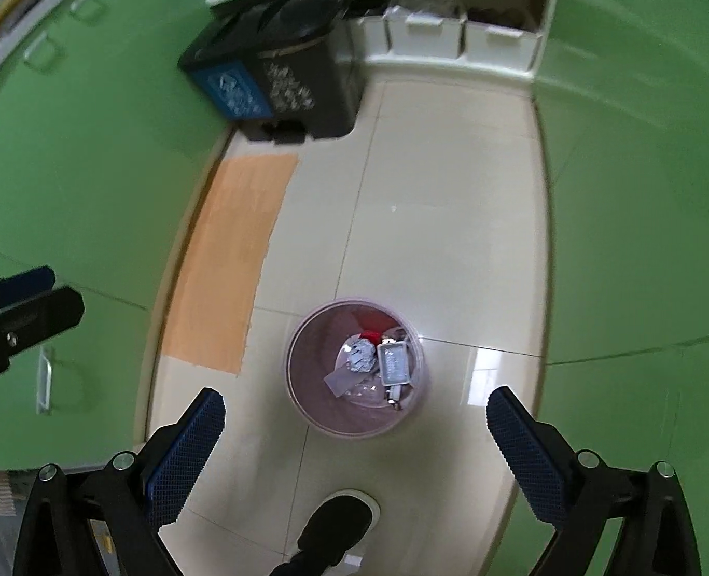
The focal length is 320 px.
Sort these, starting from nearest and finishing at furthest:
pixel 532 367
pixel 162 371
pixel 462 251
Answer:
pixel 532 367
pixel 462 251
pixel 162 371

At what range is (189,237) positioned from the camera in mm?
782

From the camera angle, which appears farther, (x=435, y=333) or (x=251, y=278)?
(x=251, y=278)

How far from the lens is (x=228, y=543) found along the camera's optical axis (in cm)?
55.6

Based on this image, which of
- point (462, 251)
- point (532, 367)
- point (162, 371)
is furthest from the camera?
point (162, 371)

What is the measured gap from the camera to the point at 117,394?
1.895 ft

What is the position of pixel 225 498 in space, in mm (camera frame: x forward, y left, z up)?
(590, 310, -497)

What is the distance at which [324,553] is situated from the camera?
17.57 inches

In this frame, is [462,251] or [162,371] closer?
[462,251]

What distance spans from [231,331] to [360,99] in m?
0.70

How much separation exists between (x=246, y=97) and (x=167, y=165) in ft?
0.83

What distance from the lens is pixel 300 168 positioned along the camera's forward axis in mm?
760

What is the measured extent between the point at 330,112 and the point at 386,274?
1.382 feet

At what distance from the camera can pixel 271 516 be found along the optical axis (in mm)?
562

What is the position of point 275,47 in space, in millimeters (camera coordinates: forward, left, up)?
(502, 161, 496)

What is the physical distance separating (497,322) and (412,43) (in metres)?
0.78

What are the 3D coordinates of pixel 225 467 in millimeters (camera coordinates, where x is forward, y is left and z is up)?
(610, 302, -413)

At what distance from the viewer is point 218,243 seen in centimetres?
75.3

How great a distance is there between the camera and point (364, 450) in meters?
0.57

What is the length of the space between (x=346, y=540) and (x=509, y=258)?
2.180 feet

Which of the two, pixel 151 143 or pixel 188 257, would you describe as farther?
pixel 188 257

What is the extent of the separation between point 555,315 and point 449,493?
0.41 meters

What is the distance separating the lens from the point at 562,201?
0.54 meters
